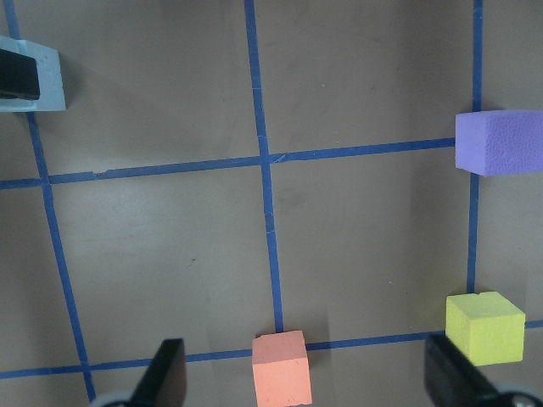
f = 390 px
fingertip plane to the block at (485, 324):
10.0 inches
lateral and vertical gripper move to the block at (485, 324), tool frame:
8.5 inches to the right; 4.0 inches down
